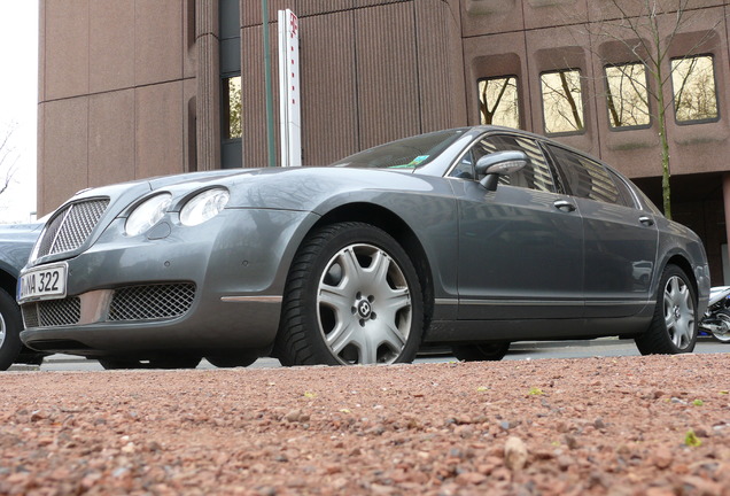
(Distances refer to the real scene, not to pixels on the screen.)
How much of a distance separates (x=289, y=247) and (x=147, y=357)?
128 cm

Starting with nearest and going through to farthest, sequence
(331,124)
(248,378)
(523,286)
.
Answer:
(248,378), (523,286), (331,124)

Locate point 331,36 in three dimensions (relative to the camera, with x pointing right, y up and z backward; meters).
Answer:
(-0.74, 4.61, -17.38)

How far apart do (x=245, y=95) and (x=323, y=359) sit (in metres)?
14.7

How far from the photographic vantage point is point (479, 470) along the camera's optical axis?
133 cm

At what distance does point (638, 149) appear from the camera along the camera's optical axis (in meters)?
17.6

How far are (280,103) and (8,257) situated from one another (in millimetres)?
11165

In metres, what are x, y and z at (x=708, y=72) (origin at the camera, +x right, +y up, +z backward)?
(7.85, 4.00, -18.25)

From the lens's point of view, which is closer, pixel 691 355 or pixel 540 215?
pixel 691 355

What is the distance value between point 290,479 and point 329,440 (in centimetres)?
43

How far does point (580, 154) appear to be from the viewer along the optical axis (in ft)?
19.2

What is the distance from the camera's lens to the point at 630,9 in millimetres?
17703

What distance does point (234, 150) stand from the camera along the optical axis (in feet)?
62.5

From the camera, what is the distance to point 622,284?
5426 mm

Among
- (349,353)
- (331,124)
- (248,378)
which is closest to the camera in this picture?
(248,378)

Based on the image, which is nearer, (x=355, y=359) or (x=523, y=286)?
(x=355, y=359)

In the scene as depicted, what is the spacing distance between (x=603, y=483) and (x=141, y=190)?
3171mm

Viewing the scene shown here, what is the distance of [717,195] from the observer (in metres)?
21.0

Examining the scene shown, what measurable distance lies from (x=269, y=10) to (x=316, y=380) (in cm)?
1608

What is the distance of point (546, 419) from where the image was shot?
6.18 feet

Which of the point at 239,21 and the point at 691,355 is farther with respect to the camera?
the point at 239,21

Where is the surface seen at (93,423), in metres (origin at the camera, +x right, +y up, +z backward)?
(-0.66, -0.42, -1.93)

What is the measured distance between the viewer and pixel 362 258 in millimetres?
4000
